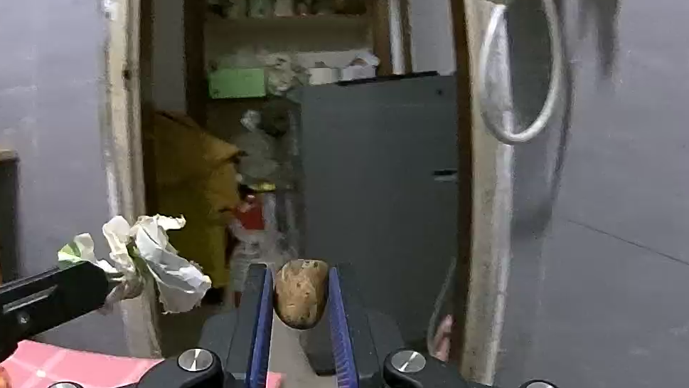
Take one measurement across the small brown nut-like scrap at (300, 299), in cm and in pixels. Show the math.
Physical span ~ 2.0 cm
Edges: (299, 330), (303, 258)
Span in pixels = sqrt((303 - 299)**2 + (330 - 258)**2) = 72 px
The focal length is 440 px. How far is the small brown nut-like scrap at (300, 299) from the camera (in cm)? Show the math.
Distance = focal length * physical span / span in pixels = 440 * 2.0 / 72 = 12.2 cm
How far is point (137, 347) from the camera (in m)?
0.80
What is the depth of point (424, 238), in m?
1.17
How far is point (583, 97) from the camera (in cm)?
63.9
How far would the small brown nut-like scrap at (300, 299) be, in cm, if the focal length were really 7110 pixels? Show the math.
Distance = focal length * physical span / span in pixels = 7110 * 2.0 / 72 = 197.5 cm
